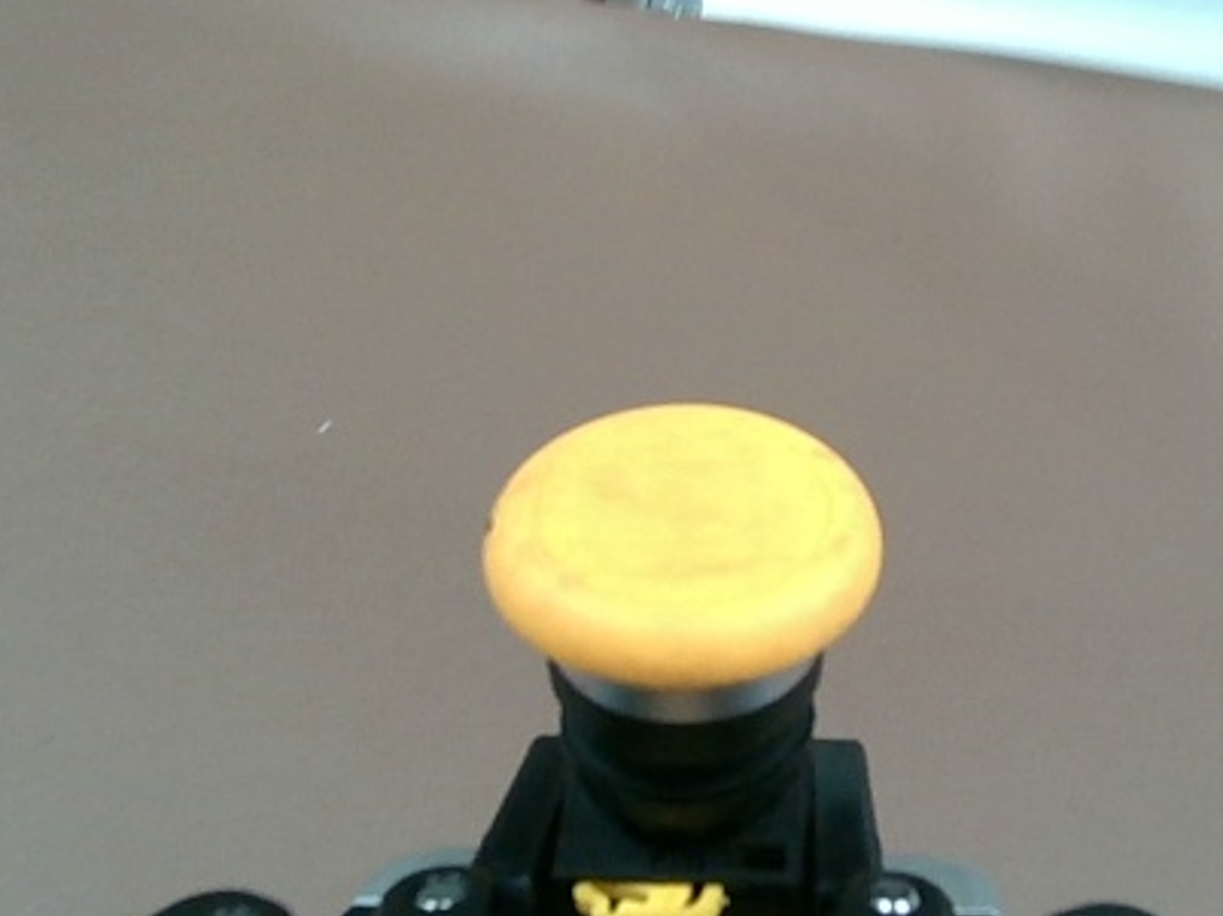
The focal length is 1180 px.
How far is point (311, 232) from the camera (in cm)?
38.5
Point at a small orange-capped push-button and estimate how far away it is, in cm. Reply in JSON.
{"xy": [676, 546], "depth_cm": 11.2}
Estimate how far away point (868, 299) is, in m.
0.387
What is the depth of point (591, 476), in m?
0.118
